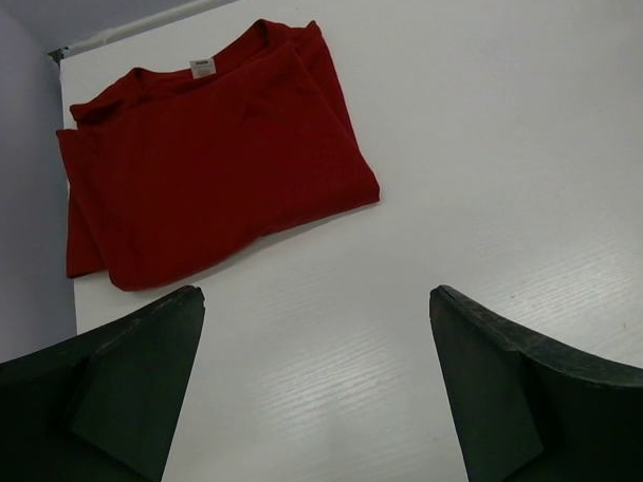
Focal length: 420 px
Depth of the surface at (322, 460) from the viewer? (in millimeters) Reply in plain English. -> Along the camera's viewing axis, the surface at (322, 460) is 297 mm out.
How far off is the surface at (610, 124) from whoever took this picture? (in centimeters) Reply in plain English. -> The distance between the lens and the surface at (610, 124) is 37.7 cm.
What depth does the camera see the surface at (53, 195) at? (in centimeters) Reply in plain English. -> The surface at (53, 195) lies at roughly 44.5 cm from the camera.
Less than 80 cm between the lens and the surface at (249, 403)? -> Yes.
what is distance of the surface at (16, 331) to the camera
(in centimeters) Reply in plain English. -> Relative to the camera, the surface at (16, 331) sits at a depth of 33.9 cm.
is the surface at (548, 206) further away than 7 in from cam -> Yes.
